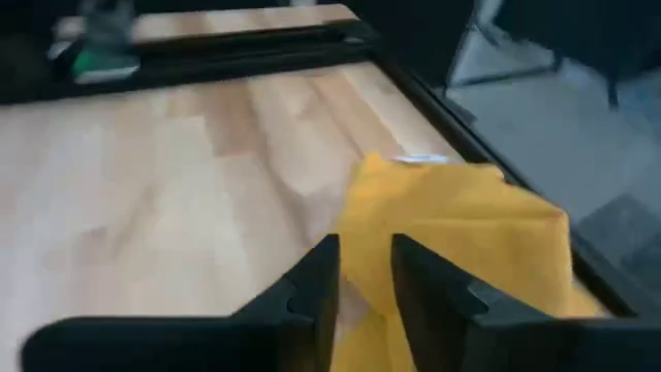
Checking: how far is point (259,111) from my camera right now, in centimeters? About 34.9 centimeters from the camera.
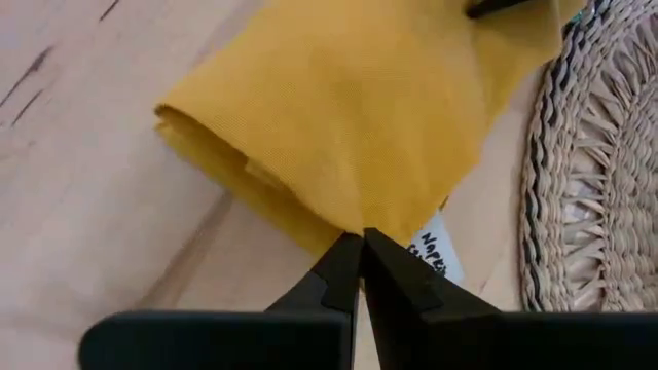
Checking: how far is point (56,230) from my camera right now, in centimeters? About 11.6 centimeters from the camera.
